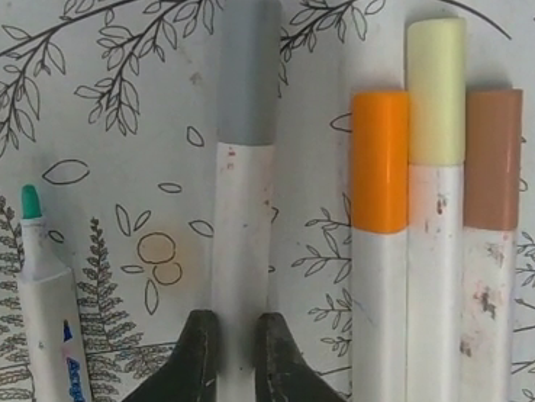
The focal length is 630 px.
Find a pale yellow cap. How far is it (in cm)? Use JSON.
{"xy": [435, 92], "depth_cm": 13.2}
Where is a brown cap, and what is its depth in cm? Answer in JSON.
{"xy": [493, 160], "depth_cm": 13.7}
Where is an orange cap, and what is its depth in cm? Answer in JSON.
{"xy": [379, 160], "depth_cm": 13.6}
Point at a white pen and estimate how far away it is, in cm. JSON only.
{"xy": [241, 230], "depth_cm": 13.8}
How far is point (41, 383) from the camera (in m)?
0.146
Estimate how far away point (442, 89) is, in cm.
13.2
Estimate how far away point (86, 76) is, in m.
0.138
